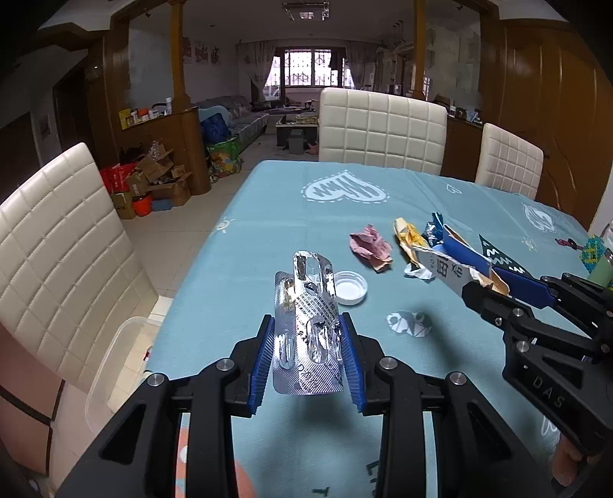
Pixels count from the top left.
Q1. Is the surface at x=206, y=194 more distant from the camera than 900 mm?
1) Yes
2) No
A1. 1

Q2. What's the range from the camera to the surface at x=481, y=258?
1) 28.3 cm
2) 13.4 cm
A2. 2

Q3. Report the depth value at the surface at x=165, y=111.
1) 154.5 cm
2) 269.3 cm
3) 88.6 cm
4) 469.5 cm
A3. 1

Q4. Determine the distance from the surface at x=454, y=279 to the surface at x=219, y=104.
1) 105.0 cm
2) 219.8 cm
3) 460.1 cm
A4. 3

